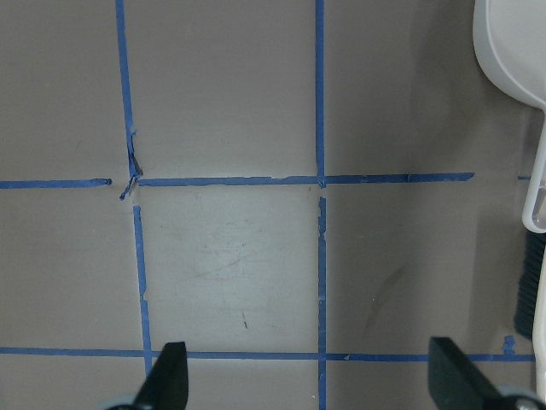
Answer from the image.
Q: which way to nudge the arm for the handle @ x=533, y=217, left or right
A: Right, that's it.
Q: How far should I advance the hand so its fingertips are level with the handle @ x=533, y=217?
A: 0.258 meters more.
